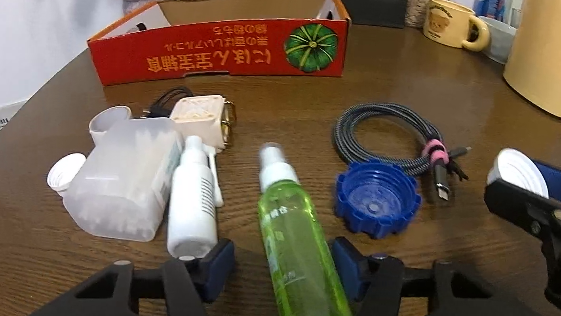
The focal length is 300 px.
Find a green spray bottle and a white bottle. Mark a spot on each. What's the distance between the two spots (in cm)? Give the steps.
Green spray bottle: at (307, 287), depth: about 11.8 cm
White bottle: at (193, 190), depth: about 17.4 cm
Gap across the image: about 7.5 cm
Depth gap = 17.4 - 11.8 = 5.6 cm
Straight-line distance = sqrt(gap across the image^2 + depth gap^2) = sqrt(7.5^2 + 5.6^2) = 9.4 cm
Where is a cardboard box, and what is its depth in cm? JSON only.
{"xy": [272, 31], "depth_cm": 29.8}
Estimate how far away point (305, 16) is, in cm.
48.6
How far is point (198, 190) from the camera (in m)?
0.175
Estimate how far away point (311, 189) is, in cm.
20.9
